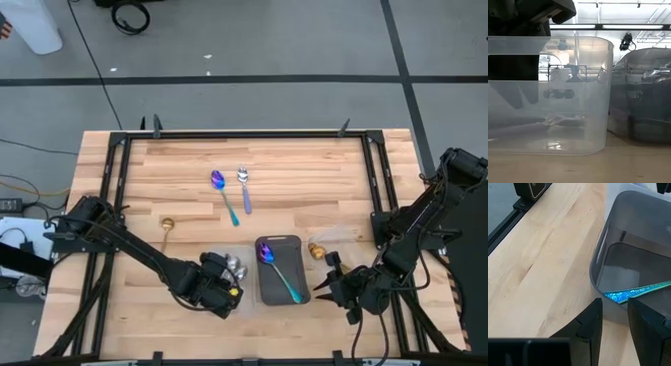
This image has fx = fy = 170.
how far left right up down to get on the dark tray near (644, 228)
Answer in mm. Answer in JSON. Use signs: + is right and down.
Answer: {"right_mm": 49, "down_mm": -36}
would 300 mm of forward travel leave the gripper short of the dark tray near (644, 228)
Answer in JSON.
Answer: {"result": false}
